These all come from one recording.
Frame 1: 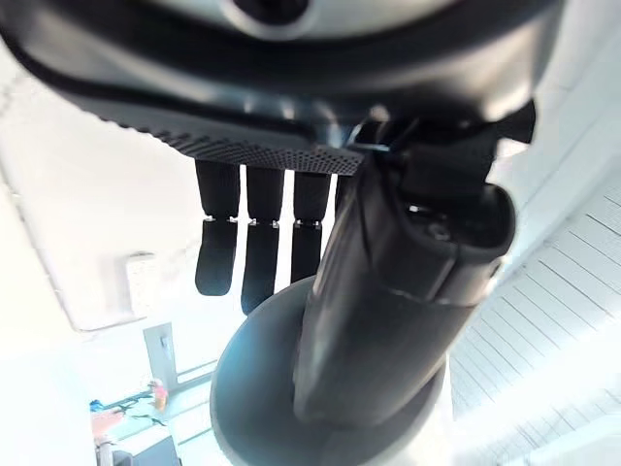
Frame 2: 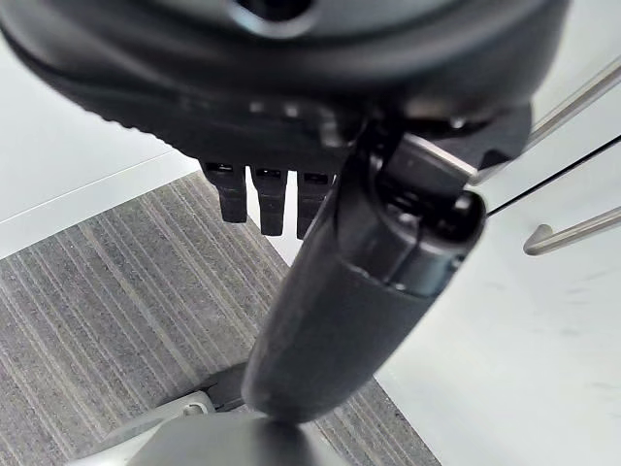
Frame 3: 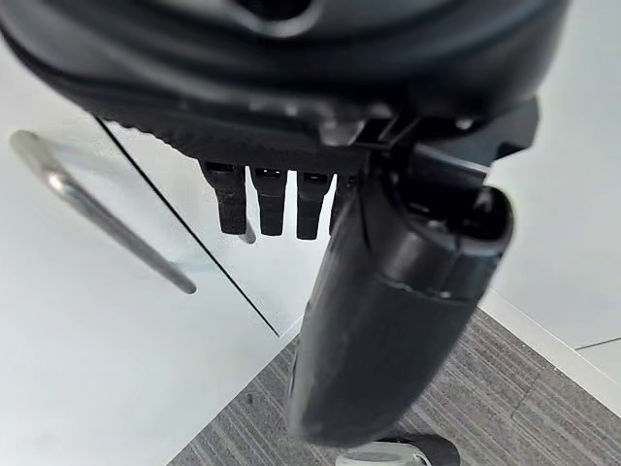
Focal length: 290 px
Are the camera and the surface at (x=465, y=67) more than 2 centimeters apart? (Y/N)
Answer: Y.
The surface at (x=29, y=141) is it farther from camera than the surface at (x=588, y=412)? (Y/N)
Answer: N.
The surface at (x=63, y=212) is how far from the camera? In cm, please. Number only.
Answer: 19.3
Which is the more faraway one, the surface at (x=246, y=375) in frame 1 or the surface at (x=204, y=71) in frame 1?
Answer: surface at (x=246, y=375) in frame 1
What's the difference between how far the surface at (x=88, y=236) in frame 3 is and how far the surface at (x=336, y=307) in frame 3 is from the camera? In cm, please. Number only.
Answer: 15.0
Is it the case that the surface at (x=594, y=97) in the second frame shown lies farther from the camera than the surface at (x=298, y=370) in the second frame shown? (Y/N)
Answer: Y.
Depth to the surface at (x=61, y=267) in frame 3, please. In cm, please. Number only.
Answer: 21.3
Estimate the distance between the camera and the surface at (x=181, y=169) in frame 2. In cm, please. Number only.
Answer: 65.0
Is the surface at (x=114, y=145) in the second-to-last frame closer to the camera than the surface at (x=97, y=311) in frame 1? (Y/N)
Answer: Y.
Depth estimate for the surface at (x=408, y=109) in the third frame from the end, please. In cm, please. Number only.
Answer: 5.0
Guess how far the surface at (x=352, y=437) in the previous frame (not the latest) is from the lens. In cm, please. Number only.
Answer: 59.7
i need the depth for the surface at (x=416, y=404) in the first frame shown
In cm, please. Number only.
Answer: 6.8
